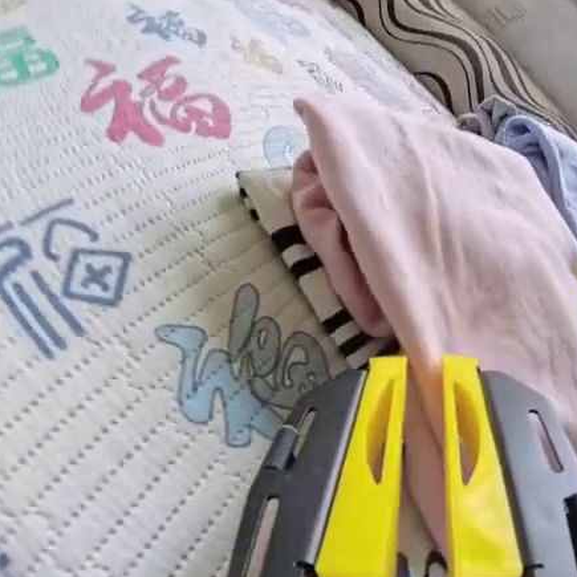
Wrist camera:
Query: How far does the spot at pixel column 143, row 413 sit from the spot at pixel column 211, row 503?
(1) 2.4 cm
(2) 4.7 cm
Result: (2) 4.7 cm
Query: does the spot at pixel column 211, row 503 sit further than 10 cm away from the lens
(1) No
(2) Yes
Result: (2) Yes
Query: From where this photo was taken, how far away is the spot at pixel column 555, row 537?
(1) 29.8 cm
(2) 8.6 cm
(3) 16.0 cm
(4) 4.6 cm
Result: (4) 4.6 cm
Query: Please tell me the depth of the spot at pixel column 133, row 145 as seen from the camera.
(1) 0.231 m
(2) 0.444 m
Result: (1) 0.231 m
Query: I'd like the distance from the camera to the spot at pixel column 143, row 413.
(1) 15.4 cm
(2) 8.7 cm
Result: (1) 15.4 cm
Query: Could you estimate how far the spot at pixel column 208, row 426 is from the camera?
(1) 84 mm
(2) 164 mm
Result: (2) 164 mm
